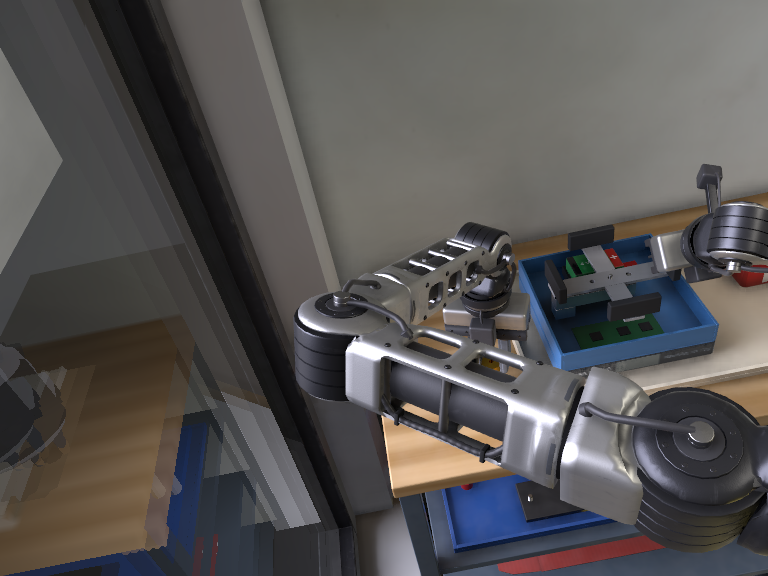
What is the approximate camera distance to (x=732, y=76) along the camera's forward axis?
104.1cm

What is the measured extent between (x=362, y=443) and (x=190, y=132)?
0.72 meters

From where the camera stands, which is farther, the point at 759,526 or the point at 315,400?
the point at 315,400

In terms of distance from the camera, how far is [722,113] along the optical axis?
1.08 metres

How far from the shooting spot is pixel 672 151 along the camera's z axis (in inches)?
44.01

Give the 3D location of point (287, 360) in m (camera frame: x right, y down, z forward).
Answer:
(-0.152, 0.114, 1.025)

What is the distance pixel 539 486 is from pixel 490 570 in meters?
0.27

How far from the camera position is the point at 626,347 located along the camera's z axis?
35.13 inches

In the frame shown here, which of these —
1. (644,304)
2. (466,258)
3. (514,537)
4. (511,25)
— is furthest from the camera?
(514,537)

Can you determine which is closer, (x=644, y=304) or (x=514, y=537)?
(x=644, y=304)

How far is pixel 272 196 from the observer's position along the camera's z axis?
2.929 ft

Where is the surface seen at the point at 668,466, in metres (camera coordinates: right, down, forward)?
(0.182, 0.114, 0.416)

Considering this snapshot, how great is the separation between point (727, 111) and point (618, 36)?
0.26m

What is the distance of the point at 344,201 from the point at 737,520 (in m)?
0.81

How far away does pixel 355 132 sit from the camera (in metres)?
1.03

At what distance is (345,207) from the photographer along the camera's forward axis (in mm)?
1116

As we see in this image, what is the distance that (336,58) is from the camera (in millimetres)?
952

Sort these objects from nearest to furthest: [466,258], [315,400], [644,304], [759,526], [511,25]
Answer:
[759,526]
[466,258]
[644,304]
[511,25]
[315,400]

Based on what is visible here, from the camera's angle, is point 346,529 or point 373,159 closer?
point 373,159

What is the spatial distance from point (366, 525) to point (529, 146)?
2.810 feet

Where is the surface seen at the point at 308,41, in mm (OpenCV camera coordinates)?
(-108, -353, 932)

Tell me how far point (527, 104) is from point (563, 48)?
9.7 centimetres

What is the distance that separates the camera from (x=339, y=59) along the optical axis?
953 millimetres
